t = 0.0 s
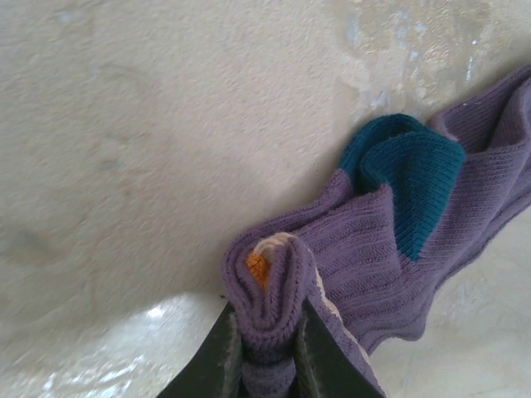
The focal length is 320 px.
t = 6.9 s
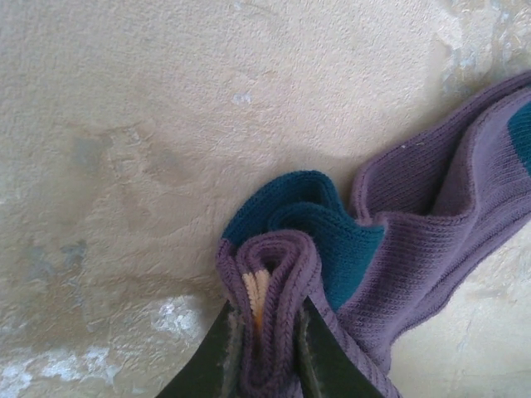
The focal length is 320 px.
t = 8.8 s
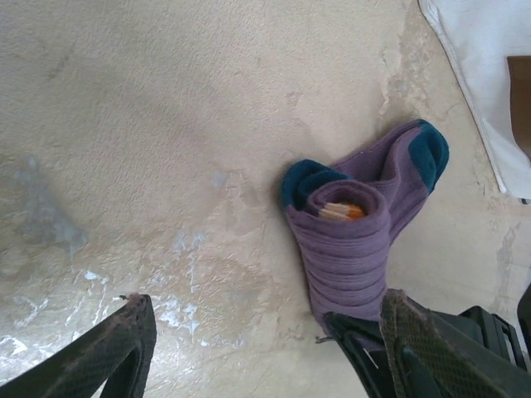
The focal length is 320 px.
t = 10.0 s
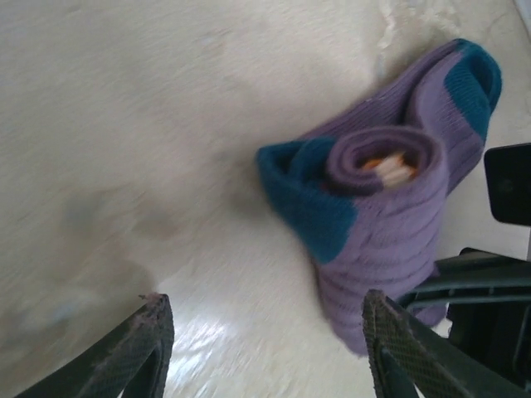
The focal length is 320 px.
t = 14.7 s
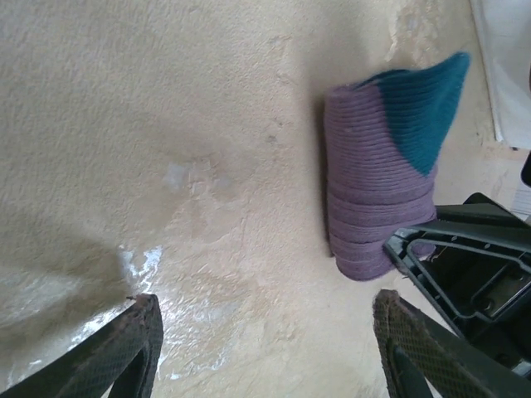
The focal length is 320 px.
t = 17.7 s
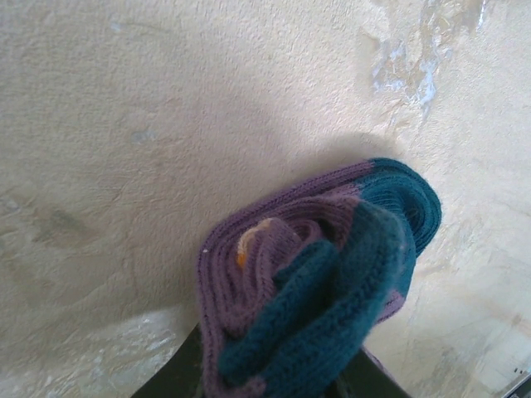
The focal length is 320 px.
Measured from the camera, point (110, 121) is 75mm away.
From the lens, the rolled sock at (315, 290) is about 72mm away.
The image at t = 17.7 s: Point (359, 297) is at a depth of 64mm.
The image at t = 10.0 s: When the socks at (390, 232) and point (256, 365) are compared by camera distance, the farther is point (256, 365).
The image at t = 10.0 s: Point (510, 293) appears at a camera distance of 136mm.
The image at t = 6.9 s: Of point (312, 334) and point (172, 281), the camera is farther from point (172, 281).
